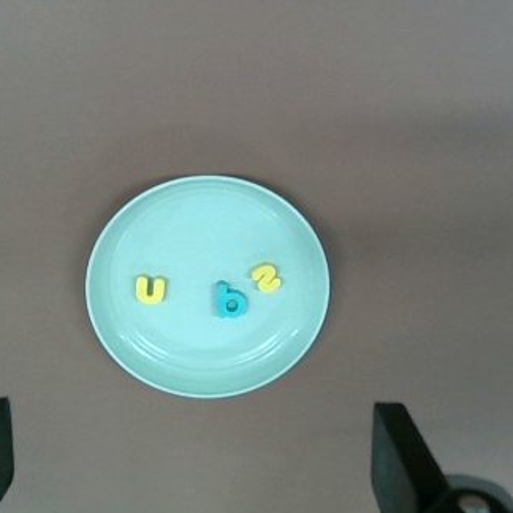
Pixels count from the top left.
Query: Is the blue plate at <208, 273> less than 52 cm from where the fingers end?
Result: yes
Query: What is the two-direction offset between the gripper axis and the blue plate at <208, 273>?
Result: left 1.1 cm and down 4.9 cm
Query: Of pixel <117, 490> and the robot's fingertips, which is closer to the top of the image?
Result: the robot's fingertips
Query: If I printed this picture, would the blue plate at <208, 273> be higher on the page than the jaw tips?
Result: yes
